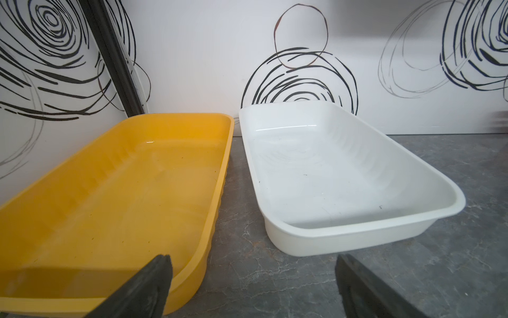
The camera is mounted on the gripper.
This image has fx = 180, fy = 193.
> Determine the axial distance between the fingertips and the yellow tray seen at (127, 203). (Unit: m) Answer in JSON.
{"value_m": 0.172}
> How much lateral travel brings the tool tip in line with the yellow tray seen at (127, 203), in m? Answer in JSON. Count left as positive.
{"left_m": 0.207}
